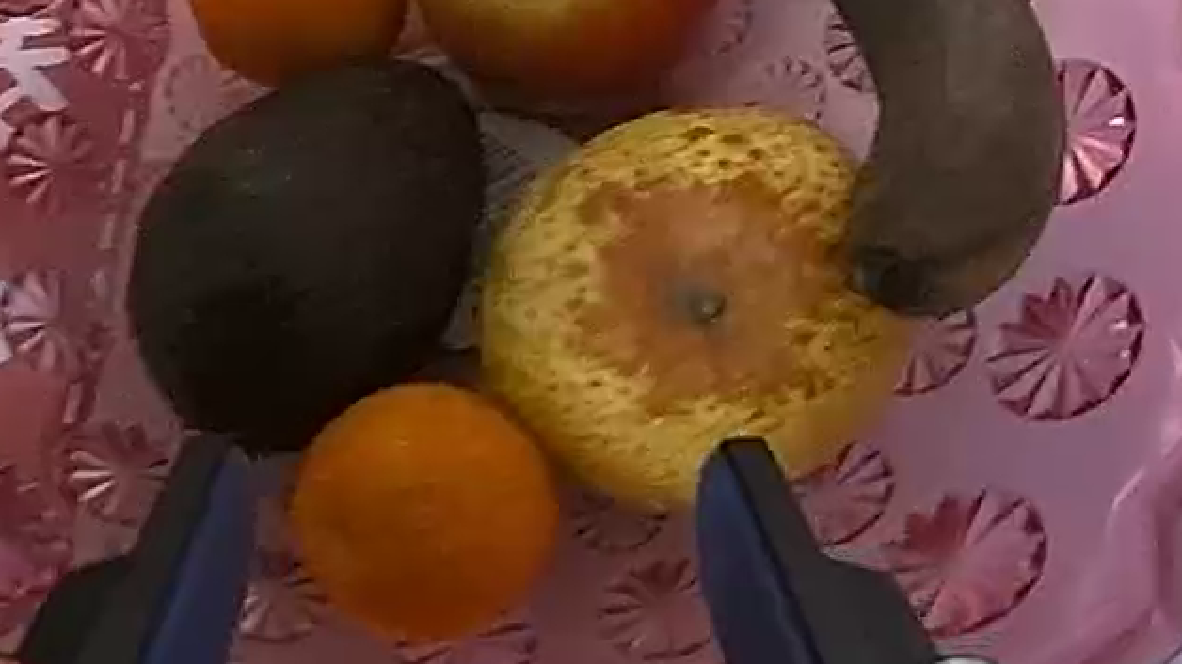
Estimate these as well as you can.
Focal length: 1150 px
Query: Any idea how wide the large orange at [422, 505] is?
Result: Something like 3.8 cm.
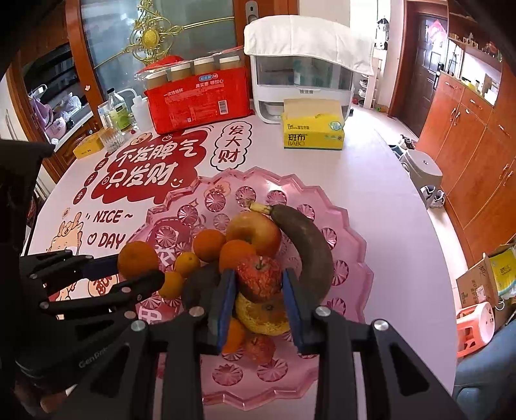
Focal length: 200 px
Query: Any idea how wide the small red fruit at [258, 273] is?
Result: Something like 2.4 cm.
